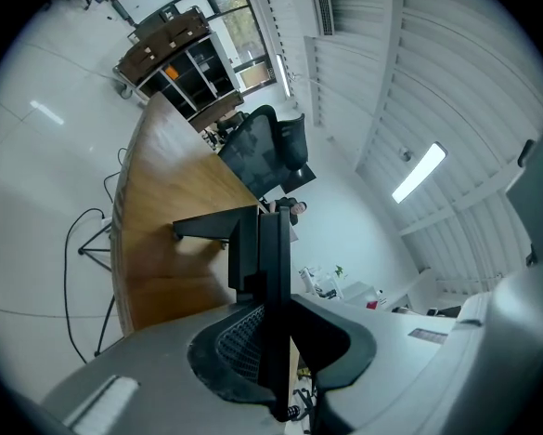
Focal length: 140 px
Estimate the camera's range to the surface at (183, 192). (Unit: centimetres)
Depth: 16.9 centimetres.

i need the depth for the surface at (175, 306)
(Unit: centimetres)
The depth is 8.7 centimetres.

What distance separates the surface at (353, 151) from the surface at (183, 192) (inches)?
Approximately 131.5 inches.

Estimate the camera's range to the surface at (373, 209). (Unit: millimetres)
About 2355 millimetres from the camera.

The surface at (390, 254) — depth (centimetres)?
I'd say 204.9 centimetres.

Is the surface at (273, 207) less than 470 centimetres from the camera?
Yep

